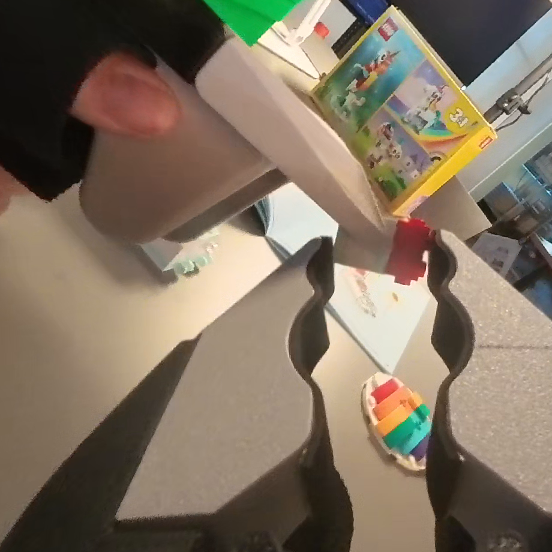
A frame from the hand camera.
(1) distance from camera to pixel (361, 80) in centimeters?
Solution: It's about 56.1 cm away.
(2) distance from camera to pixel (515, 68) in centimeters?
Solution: It's about 457.9 cm away.
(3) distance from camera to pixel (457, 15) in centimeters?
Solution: It's about 188.0 cm away.
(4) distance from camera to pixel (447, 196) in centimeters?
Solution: It's about 66.4 cm away.
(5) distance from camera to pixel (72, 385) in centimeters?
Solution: It's about 18.4 cm away.
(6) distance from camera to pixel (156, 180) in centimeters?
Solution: It's about 12.9 cm away.
